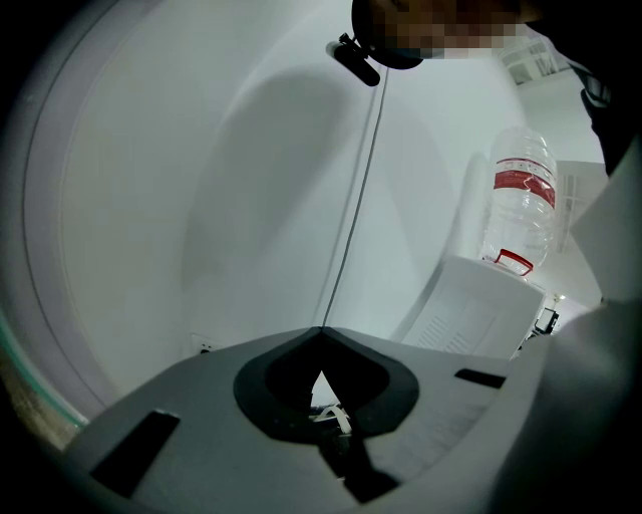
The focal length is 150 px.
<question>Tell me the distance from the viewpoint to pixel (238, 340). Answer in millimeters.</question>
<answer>I'd say 309mm.</answer>
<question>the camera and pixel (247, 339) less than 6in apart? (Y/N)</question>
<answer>N</answer>
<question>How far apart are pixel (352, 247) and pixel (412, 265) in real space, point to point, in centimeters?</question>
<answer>It's about 18.2cm.</answer>
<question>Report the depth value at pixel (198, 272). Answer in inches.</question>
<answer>Pixel (198, 272) sits about 9.9in away.</answer>
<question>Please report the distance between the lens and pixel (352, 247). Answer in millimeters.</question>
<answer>The depth is 303mm.</answer>
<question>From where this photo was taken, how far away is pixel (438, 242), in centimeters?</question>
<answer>That's 34.9cm.</answer>
